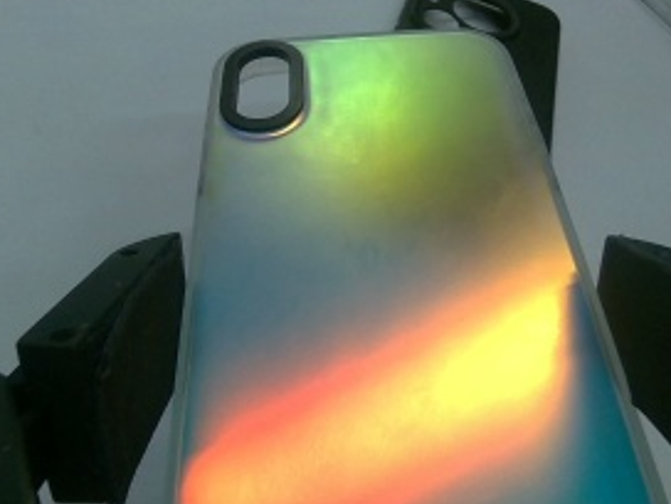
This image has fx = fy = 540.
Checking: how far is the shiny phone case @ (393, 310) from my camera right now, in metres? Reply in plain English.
From the lens, the shiny phone case @ (393, 310) is about 0.083 metres away.
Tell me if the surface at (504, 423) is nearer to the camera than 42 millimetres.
no
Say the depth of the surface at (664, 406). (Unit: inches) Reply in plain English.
The distance from the camera to the surface at (664, 406) is 3.3 inches.
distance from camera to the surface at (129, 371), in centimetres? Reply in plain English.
Looking through the camera, the surface at (129, 371) is about 7.2 centimetres away.
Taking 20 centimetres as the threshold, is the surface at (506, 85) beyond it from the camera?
no
